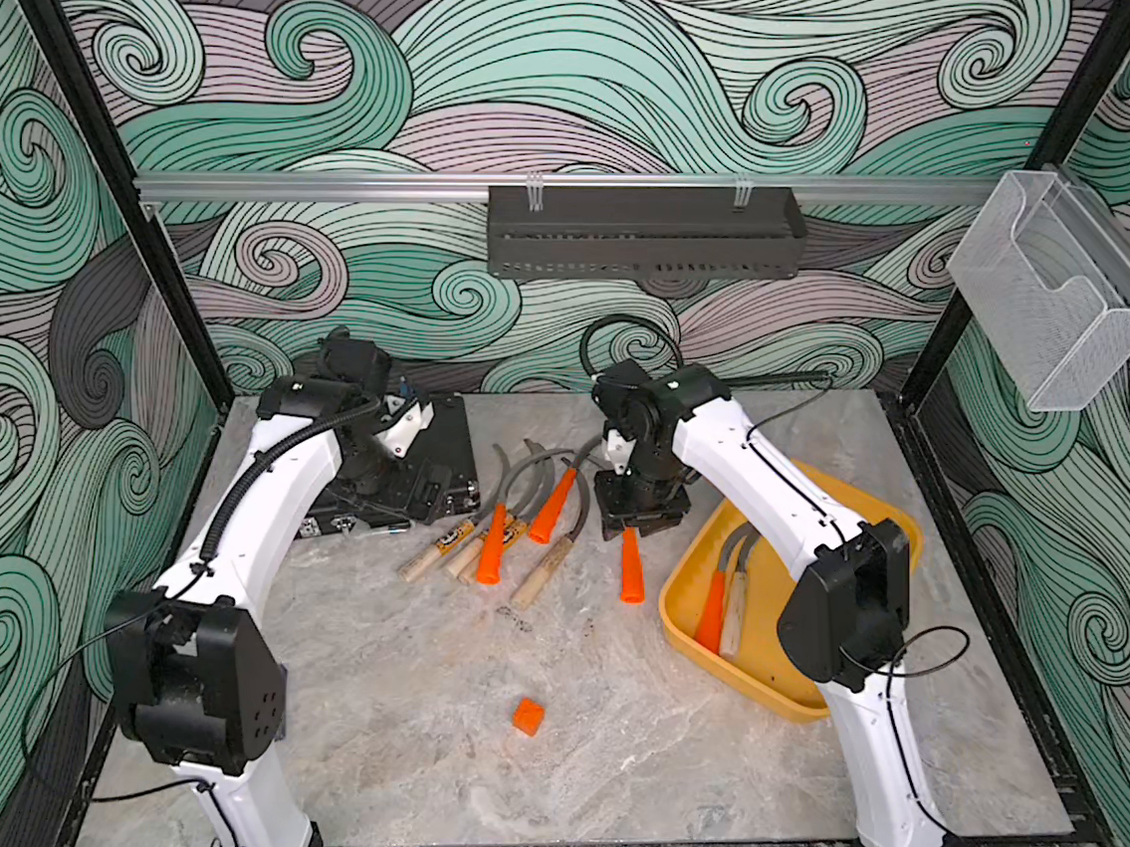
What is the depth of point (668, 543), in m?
1.052
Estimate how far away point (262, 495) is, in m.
0.538
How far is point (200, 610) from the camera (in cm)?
47.0
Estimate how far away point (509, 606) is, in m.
0.980
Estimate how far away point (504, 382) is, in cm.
126.2
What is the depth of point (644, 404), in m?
0.688
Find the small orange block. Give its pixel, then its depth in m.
(528, 716), 0.864 m
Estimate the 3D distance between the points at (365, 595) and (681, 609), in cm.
43.1
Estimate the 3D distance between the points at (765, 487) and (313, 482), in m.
0.378
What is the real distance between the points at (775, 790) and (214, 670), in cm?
65.5
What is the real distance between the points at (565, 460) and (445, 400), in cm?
21.2
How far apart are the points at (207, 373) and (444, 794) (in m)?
0.778
